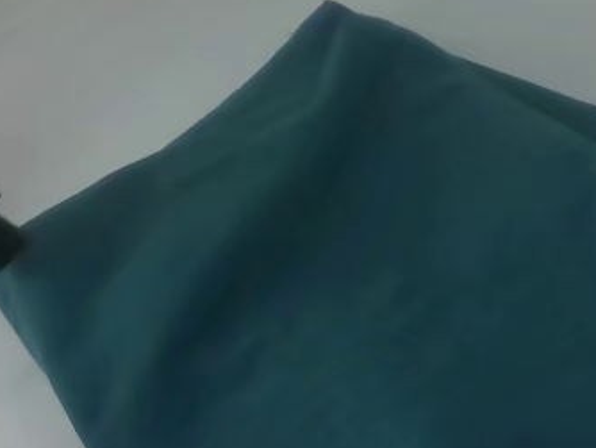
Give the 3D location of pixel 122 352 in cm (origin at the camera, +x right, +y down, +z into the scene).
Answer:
(-7.0, 5.1, 42.9)

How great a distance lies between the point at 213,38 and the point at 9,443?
249 mm

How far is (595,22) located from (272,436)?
0.237 m

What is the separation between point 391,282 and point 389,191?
4.9 cm

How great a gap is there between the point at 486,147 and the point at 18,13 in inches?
13.48

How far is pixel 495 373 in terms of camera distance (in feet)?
1.203

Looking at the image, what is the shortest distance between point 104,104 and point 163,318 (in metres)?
0.172

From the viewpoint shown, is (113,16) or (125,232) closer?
(125,232)

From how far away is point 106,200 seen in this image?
477 millimetres

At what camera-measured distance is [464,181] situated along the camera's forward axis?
436 millimetres

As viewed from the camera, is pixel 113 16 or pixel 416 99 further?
pixel 113 16

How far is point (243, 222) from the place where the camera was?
45.6 cm

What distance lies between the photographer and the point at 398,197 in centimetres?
44.1

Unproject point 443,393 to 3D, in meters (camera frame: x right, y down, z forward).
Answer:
(0.050, 0.058, 0.368)

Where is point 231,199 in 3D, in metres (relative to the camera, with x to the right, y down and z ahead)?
(-0.029, -0.011, 0.464)

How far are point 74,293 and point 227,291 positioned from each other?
0.065 m

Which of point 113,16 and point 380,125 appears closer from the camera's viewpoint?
point 380,125

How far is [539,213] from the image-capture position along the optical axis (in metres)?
0.410

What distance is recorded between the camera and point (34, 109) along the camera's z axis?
586 mm

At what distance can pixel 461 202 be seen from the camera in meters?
0.427

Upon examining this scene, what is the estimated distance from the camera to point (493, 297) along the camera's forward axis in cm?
39.0
